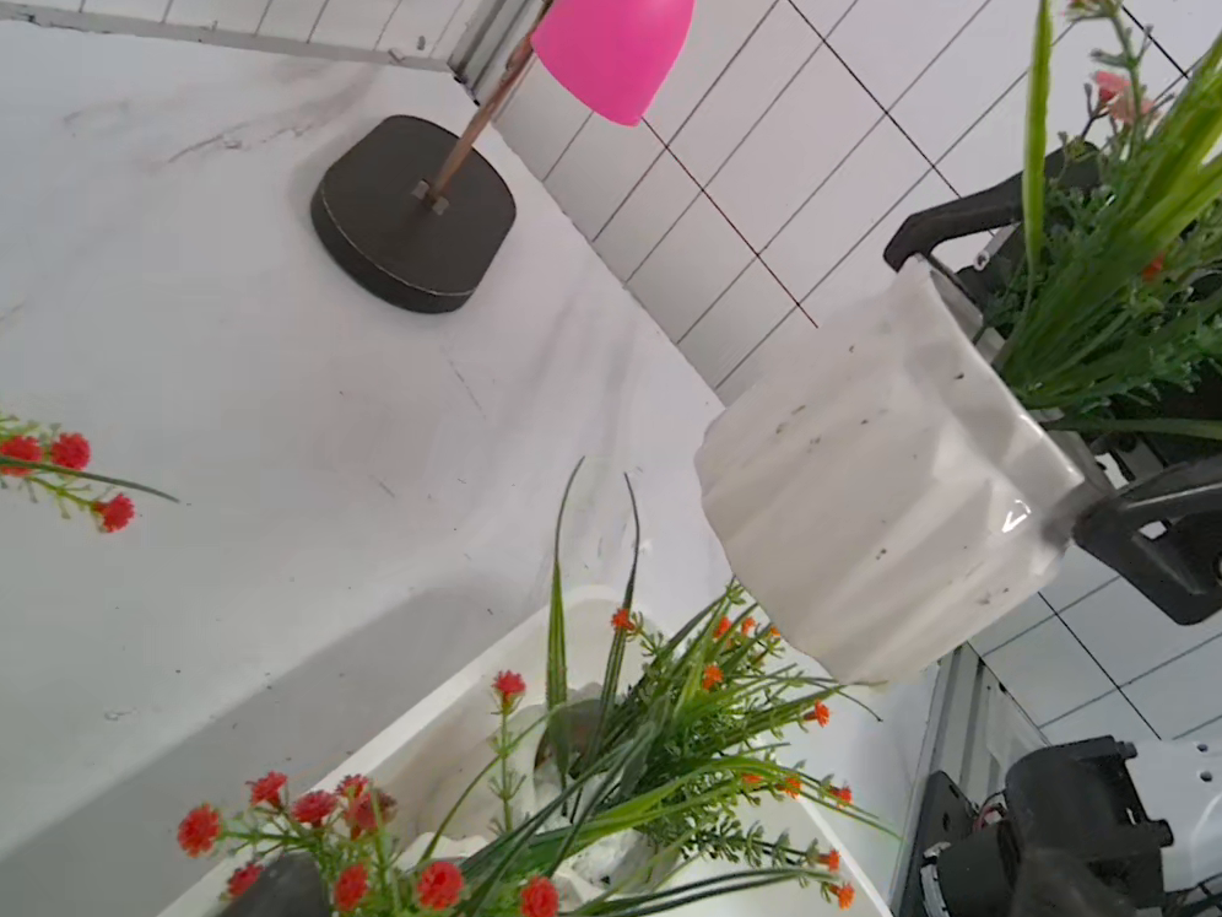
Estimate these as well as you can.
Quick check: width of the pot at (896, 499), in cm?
Something like 8.1cm.
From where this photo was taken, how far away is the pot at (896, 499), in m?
Looks like 0.203m.
